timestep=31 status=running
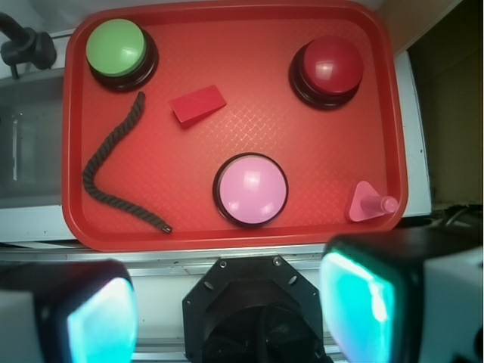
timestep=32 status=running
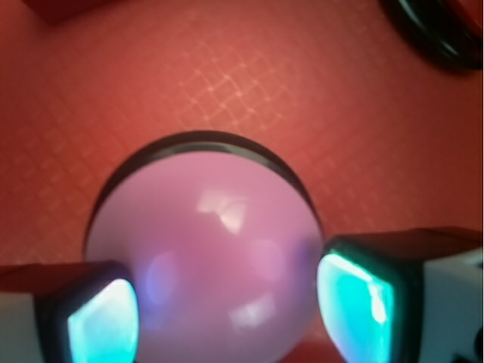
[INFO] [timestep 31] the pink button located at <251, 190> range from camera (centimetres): 26.4
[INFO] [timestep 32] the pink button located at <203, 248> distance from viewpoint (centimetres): 6.8
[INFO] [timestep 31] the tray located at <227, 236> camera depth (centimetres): 29.1
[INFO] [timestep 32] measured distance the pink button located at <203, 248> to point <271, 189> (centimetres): 2.5
